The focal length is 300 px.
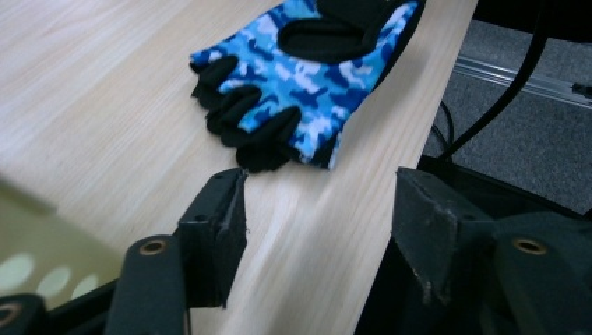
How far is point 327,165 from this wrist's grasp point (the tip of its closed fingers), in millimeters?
33

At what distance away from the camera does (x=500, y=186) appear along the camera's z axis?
12.86 inches

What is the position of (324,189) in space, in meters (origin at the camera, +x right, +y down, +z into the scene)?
(0.014, 0.010, 0.145)

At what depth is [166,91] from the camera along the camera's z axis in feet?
0.592

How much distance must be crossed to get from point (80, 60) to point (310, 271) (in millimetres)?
198

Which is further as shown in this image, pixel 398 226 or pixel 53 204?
pixel 53 204

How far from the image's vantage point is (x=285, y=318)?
11.8cm

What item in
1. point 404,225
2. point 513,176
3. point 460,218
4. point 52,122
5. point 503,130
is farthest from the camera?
point 503,130

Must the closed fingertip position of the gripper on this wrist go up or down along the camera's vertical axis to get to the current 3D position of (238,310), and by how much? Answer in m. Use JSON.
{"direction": "down", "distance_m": 0.049}

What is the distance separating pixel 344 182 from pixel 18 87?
0.204 metres

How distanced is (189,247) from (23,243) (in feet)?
0.387

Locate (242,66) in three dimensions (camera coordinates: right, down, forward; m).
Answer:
(-0.029, -0.054, 0.162)

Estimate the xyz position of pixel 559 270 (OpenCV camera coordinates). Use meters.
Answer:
(0.051, 0.020, 0.058)

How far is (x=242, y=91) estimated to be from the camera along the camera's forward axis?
0.512 ft

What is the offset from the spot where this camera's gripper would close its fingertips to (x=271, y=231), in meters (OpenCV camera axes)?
(-0.021, 0.021, 0.022)

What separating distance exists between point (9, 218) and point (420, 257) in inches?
6.98

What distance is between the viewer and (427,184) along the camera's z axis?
88mm

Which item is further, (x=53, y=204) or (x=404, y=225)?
(x=53, y=204)

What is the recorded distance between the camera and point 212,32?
0.207m

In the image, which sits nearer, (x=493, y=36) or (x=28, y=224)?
(x=28, y=224)

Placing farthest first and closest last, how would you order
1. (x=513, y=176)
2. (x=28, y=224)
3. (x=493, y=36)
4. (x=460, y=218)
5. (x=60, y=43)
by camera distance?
(x=493, y=36) → (x=513, y=176) → (x=60, y=43) → (x=28, y=224) → (x=460, y=218)

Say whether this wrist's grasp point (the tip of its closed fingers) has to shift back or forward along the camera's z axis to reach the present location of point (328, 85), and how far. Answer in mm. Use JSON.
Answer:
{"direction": "forward", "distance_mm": 38}

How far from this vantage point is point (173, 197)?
0.145 meters

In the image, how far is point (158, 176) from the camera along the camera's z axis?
151 mm

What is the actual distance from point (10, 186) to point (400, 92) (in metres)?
0.210

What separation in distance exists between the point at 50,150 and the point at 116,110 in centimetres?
3.8

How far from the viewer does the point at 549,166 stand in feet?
2.659
